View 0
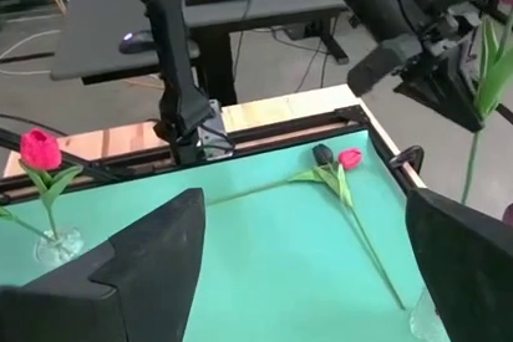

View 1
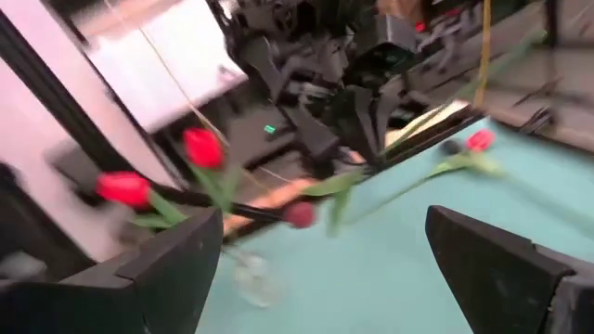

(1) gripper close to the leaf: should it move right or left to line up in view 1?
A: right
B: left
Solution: B: left
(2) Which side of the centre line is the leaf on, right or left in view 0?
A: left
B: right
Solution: B: right
